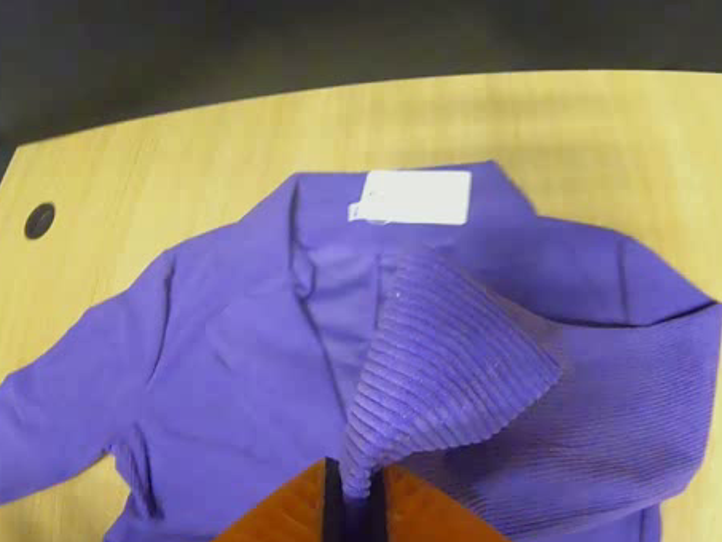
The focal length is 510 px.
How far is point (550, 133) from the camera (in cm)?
41.1
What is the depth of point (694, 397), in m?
0.266
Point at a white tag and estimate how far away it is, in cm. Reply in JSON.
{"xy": [407, 195], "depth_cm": 41.6}
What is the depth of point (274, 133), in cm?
50.3
